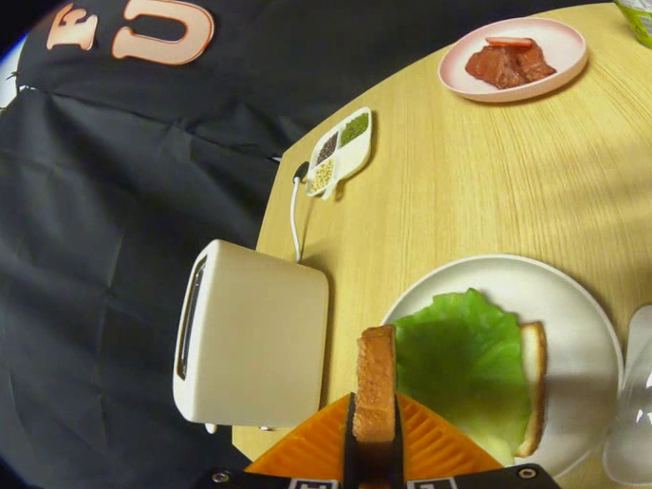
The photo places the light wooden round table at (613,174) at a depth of 15.2 centimeters.
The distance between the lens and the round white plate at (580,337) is 13.2 centimeters.
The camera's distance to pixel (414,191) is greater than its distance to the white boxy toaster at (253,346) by 4.4 centimeters.
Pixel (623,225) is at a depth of 13.8 centimeters.
